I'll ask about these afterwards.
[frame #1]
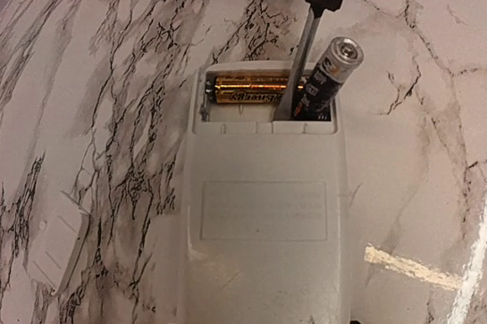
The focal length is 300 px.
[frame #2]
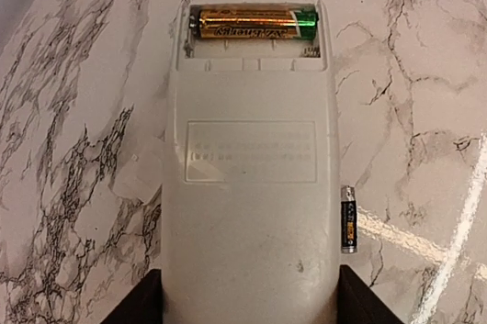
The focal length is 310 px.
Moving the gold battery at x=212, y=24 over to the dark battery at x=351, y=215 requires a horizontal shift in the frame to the right.
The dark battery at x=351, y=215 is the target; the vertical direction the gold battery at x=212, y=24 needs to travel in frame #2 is down.
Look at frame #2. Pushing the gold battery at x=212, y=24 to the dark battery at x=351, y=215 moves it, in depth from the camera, farther
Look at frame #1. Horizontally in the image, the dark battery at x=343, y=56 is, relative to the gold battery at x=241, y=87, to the right.
